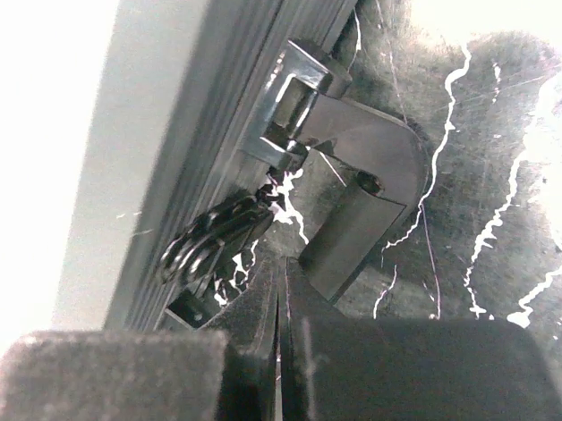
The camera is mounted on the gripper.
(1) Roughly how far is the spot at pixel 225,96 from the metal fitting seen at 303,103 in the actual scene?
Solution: about 2.6 cm
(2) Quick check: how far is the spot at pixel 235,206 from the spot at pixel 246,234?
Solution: about 1.2 cm
